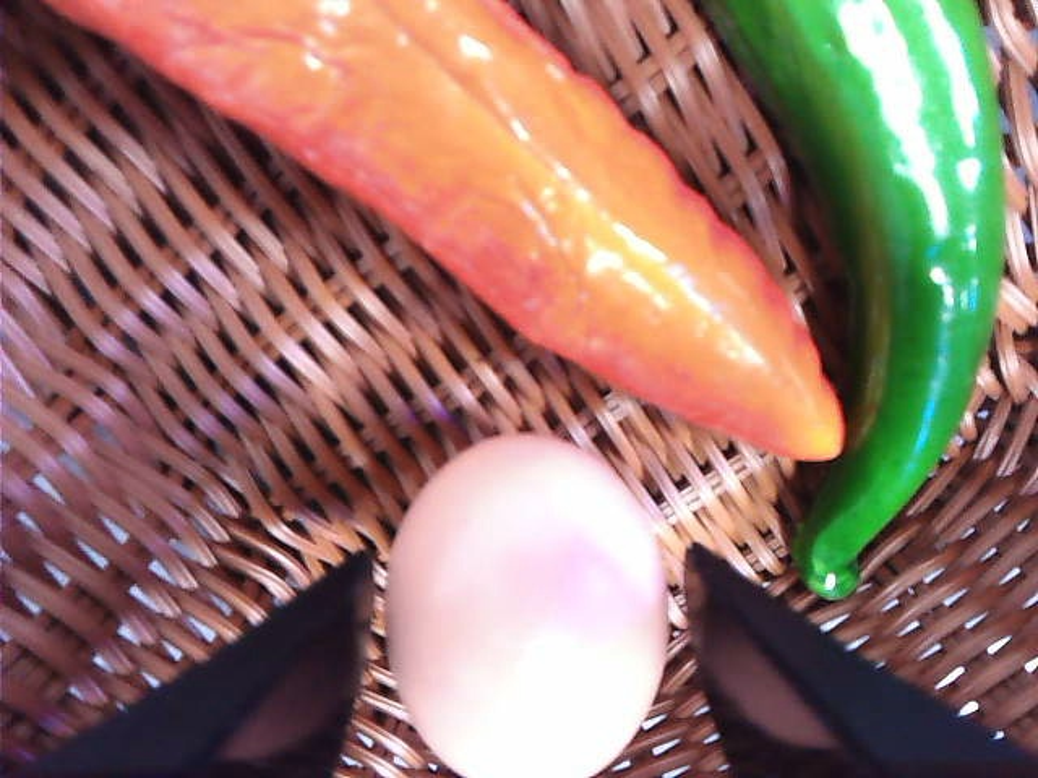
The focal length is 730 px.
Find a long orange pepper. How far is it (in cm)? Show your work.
Location: (503, 211)
Edge pixels: (426, 248), (561, 55)
Span in pixels = √((561 − 426)² + (248 − 55)²) = 236 px
True span ≈ 2.9 cm
Distance = focal length × true span / span in pixels = 730 × 2.9 / 236 = 9.0 cm
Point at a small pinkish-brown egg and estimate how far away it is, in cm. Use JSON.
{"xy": [527, 603], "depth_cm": 10.0}
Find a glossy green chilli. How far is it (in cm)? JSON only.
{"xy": [909, 243], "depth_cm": 10.0}
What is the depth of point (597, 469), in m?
0.108
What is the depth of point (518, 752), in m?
0.104
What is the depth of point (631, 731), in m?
0.110
